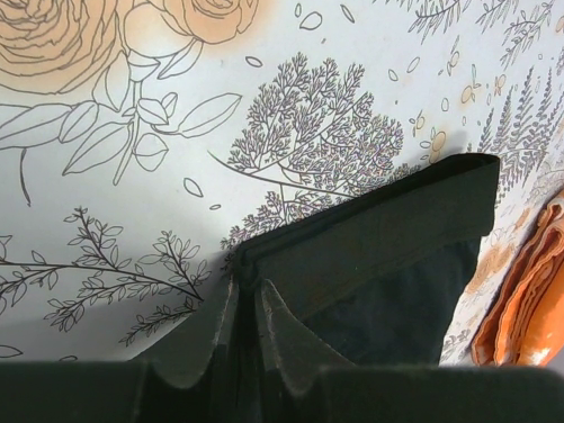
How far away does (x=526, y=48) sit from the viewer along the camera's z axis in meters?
0.233

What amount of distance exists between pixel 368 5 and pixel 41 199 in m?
0.110

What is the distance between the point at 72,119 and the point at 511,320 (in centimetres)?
45.9

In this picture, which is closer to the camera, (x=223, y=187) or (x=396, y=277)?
(x=223, y=187)

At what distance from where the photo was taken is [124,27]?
0.091 meters

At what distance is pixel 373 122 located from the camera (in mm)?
168

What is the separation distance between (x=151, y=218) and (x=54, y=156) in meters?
0.031

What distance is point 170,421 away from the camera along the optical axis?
44mm

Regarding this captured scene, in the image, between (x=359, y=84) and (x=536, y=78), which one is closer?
(x=359, y=84)

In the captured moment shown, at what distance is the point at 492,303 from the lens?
44.3cm

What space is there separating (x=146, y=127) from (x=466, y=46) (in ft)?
0.485

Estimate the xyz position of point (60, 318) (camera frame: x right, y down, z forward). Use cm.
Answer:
(-5.7, 2.8, 10.8)

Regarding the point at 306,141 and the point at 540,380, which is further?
the point at 306,141

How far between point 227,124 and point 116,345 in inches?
2.84

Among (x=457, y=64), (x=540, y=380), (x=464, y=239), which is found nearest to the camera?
(x=540, y=380)

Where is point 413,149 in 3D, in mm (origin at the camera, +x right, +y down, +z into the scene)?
(57, -27, 198)

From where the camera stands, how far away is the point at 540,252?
0.410 m

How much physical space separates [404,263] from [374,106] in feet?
0.277

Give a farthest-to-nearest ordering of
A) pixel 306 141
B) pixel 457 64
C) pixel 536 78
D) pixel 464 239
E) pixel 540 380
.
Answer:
1. pixel 536 78
2. pixel 464 239
3. pixel 457 64
4. pixel 306 141
5. pixel 540 380

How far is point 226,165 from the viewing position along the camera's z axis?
0.126 m

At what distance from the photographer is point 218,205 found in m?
0.131

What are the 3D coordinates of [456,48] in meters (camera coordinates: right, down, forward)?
(0.070, -0.066, 0.187)

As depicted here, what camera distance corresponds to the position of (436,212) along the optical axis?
0.214 meters
